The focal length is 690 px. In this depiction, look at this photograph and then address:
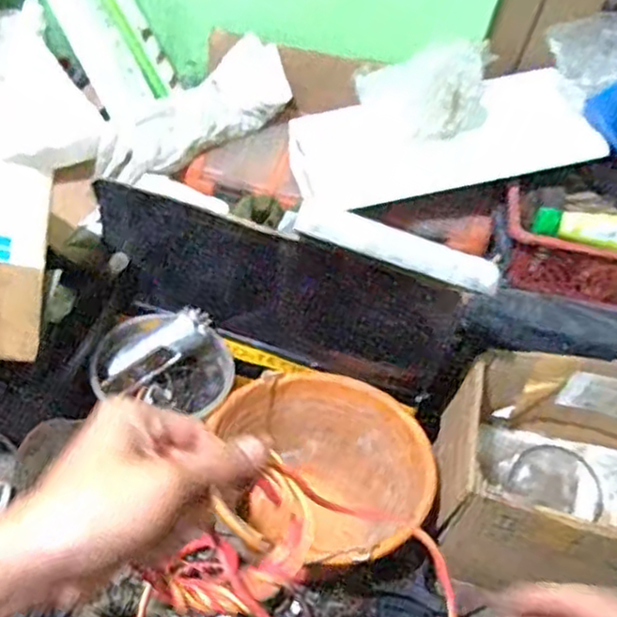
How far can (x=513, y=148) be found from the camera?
2.882 ft

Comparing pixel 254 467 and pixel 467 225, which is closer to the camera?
pixel 254 467

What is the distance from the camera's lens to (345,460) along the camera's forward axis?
90.5 centimetres

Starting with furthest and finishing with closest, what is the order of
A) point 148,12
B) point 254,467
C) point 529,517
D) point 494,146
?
1. point 148,12
2. point 494,146
3. point 529,517
4. point 254,467

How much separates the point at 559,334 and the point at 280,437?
1.190 ft

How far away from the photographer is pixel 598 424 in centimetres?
90.9

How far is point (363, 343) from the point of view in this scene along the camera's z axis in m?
0.893

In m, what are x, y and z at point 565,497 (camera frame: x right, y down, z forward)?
(0.314, 0.245, 0.907)

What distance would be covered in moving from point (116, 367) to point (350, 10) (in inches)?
22.97

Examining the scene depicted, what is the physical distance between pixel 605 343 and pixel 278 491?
67.4 cm

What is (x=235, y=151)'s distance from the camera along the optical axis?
0.961 metres

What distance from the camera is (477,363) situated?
85.0cm

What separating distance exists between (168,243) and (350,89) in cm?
30.2

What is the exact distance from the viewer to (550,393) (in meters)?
0.888

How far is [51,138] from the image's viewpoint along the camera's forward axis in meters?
0.944

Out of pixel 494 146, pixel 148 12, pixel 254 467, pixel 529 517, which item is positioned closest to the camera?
pixel 254 467

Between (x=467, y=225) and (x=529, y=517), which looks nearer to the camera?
(x=529, y=517)

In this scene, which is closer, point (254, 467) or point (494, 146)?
point (254, 467)

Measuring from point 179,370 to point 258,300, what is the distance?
134 mm

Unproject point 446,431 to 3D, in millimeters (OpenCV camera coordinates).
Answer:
(159, 155, 856)

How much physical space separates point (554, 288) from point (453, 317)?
0.117 meters

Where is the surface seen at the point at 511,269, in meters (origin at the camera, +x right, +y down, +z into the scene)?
(0.229, -0.036, 0.881)

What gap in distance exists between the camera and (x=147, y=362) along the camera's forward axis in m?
0.813
